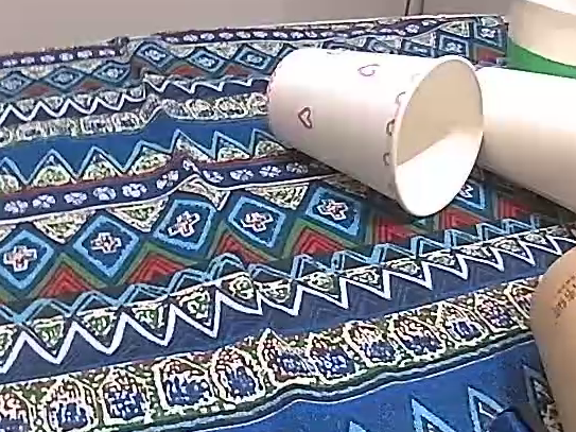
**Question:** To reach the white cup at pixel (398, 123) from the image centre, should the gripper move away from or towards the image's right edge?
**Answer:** towards

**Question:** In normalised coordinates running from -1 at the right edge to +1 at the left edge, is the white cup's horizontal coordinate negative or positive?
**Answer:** negative

